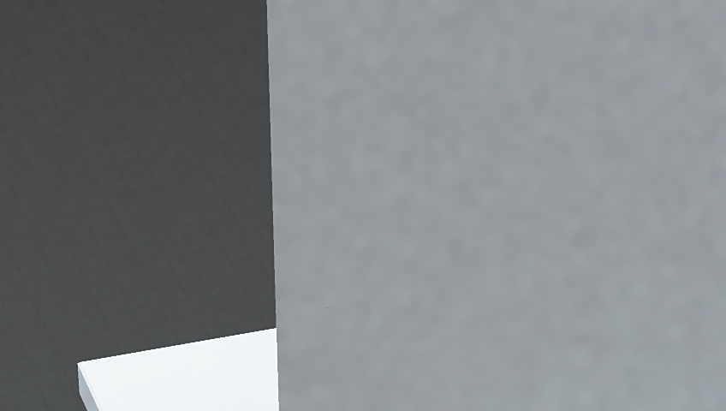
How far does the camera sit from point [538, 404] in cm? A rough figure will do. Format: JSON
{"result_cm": 191}
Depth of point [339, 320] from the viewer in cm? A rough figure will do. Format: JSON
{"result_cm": 192}
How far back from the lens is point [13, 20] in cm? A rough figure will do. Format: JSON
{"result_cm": 484}
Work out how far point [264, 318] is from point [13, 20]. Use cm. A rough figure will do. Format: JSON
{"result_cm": 96}
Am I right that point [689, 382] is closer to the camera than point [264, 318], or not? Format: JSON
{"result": true}
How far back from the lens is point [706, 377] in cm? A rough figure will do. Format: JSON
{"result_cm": 188}
